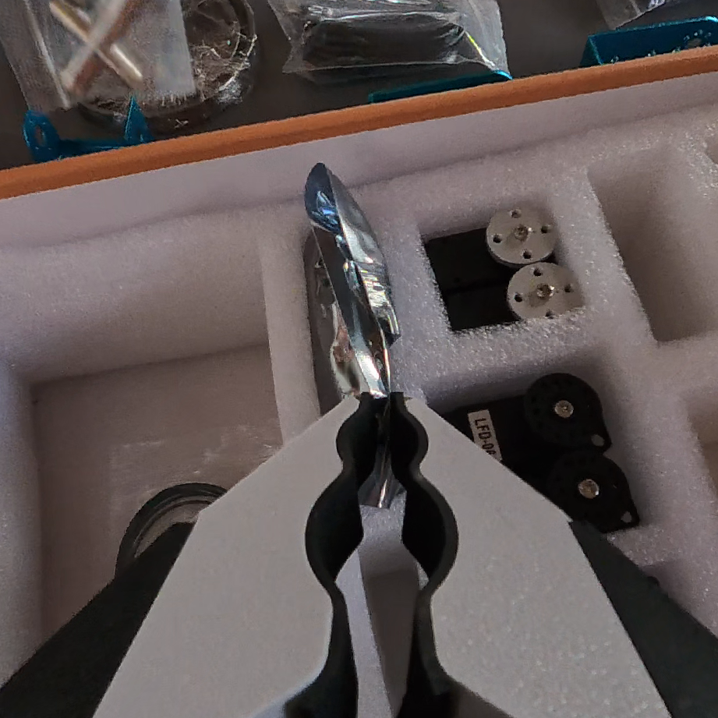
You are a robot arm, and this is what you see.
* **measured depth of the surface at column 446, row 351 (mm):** 167
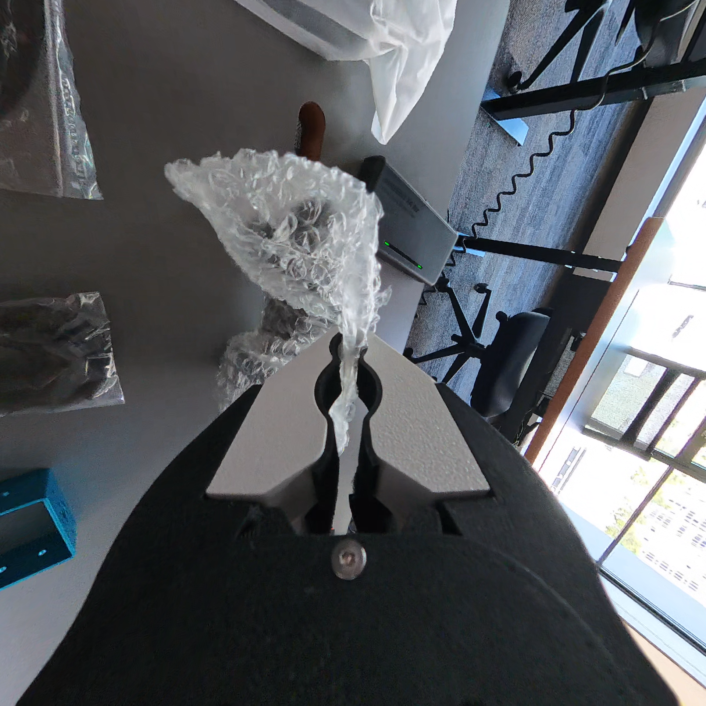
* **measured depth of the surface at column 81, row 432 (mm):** 183
